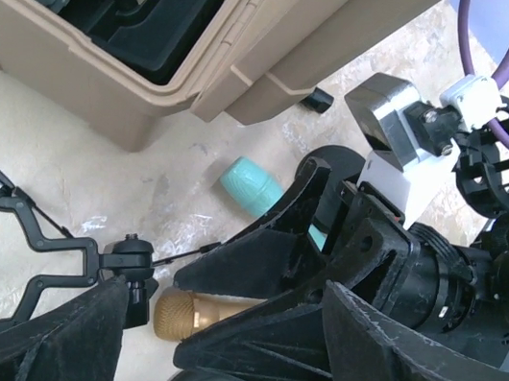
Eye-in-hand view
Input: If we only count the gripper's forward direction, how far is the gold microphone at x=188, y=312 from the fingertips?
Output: 4.1 in
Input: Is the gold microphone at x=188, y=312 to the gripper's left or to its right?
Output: Left
